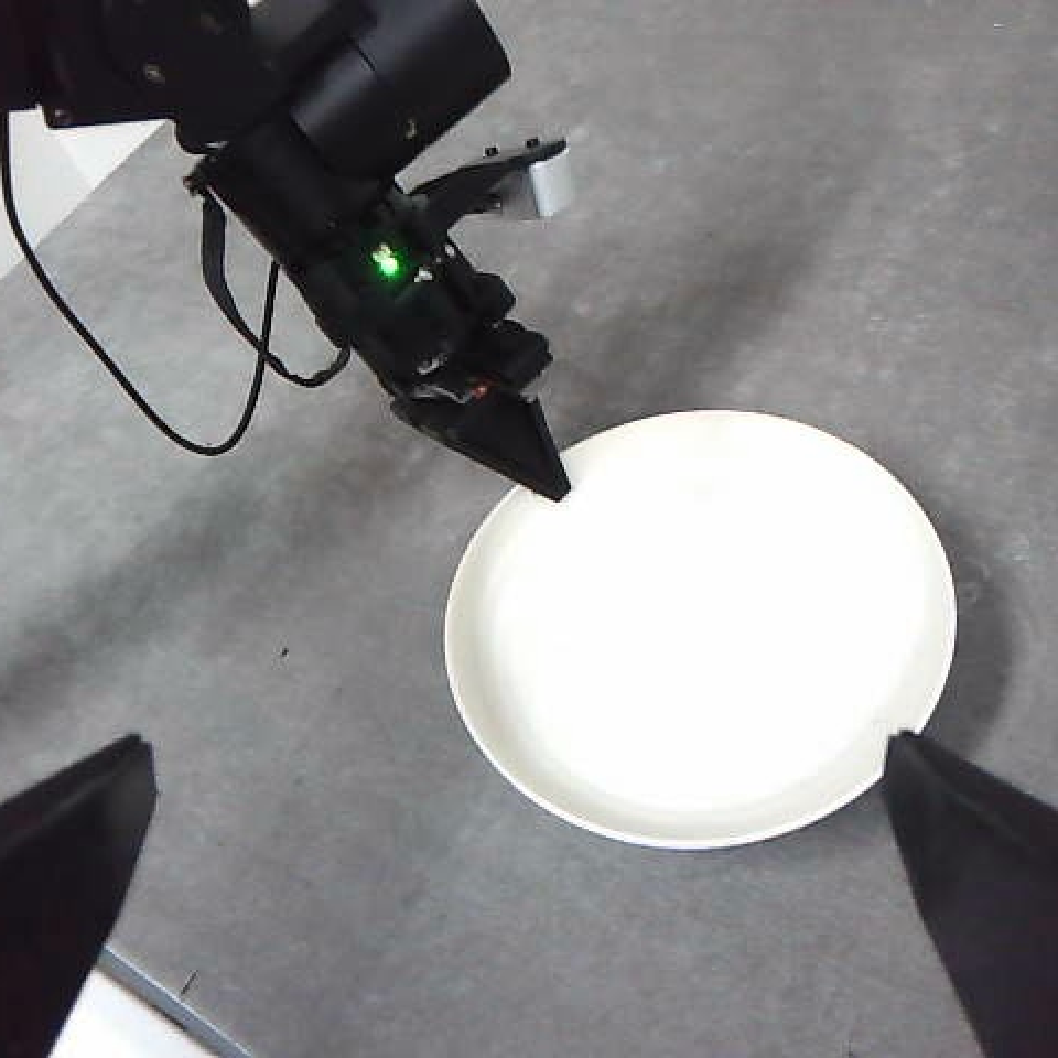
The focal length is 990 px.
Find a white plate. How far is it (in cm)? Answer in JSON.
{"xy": [693, 644], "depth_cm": 43.9}
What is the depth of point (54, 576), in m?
0.591
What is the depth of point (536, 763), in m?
0.418
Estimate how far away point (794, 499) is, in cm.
45.7
